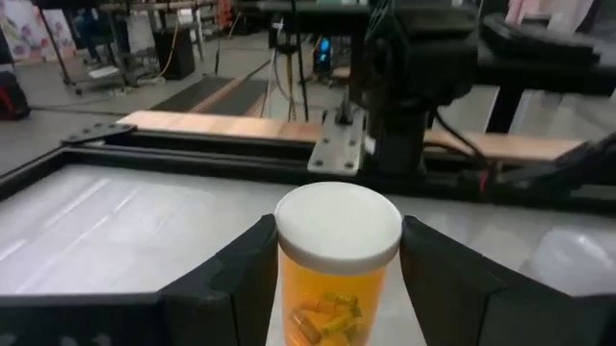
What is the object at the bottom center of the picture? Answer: An orange pill bottle with a white lid
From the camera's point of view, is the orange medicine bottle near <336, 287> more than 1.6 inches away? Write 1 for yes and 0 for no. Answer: 1
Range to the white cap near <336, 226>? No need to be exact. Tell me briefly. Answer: Around 4 inches.
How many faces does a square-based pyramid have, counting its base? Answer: A square-based pyramid has five faces.
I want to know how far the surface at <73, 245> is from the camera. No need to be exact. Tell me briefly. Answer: Somewhere near 9 inches.
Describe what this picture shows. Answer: A gripper's dark fingers are on either side of an orange, white-capped pill bottle above a pale work surface, with robot equipment and a cluttered room behind.
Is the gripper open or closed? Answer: Partly open, around a bottle
